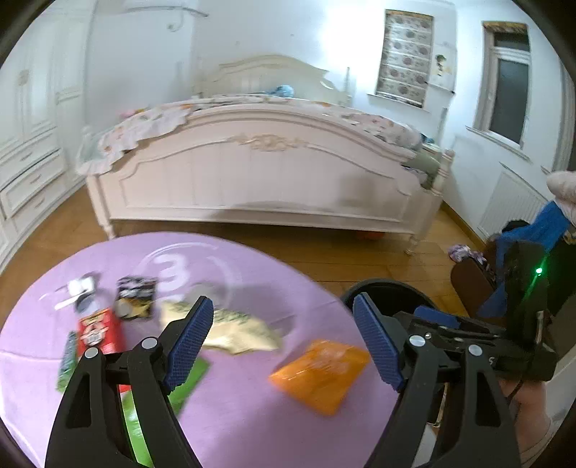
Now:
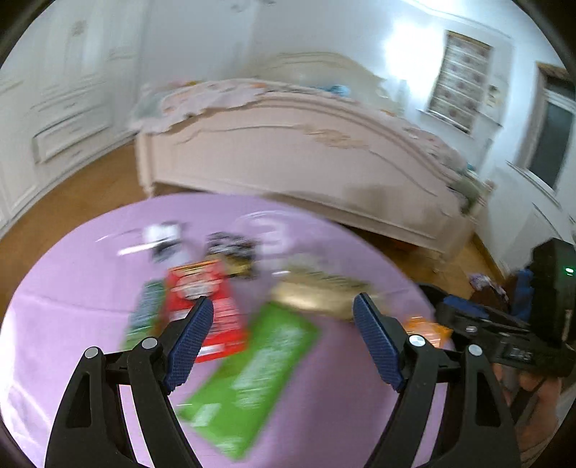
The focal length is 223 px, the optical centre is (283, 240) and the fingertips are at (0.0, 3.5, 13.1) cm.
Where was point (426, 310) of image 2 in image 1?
[348, 328]
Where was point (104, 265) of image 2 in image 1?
[46, 319]
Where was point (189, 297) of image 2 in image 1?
[88, 344]
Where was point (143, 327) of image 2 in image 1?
[66, 370]
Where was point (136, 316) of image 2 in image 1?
[63, 362]
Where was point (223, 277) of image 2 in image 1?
[110, 324]
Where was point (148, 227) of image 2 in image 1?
[71, 282]
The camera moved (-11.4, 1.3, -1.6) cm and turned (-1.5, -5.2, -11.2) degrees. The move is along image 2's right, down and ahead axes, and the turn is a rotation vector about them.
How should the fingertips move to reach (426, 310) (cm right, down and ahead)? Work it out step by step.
In image 1: (348, 328)
Lens distortion: too large to triangulate
Estimated depth ~ 24.2 cm
Right of the camera ~ 19.2 cm
Down from the camera ~ 9.4 cm
From the fingertips = (right, down, depth) - fingertips = (19.2, 9.4, 24.2) - (0.0, 3.5, 13.1) = (19.2, 5.9, 11.1) cm
Would closing now pinch that exact spot? no
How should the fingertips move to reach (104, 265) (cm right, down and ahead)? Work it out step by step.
In image 1: (46, 319)
Lens distortion: too large to triangulate
Estimated depth ~ 19.9 cm
Right of the camera ~ -21.2 cm
Down from the camera ~ 2.9 cm
From the fingertips = (right, down, depth) - fingertips = (-21.2, 2.9, 19.9) - (0.0, 3.5, 13.1) = (-21.2, -0.6, 6.8) cm
Would closing now pinch that exact spot? no
